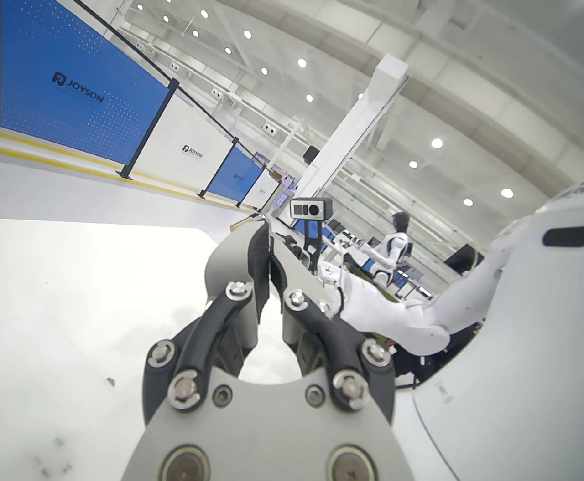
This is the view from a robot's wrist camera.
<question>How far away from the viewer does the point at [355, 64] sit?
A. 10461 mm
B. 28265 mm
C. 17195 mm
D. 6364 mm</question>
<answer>D</answer>
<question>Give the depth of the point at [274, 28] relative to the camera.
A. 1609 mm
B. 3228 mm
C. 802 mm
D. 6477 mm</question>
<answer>D</answer>
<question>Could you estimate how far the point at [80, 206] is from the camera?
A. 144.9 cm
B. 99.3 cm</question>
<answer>A</answer>
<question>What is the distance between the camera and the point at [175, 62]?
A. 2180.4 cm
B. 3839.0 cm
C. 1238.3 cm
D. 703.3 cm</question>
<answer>D</answer>
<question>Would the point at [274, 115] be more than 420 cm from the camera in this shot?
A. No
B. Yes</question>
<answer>B</answer>
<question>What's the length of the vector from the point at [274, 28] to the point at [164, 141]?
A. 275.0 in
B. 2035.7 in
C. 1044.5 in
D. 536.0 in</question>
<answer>A</answer>
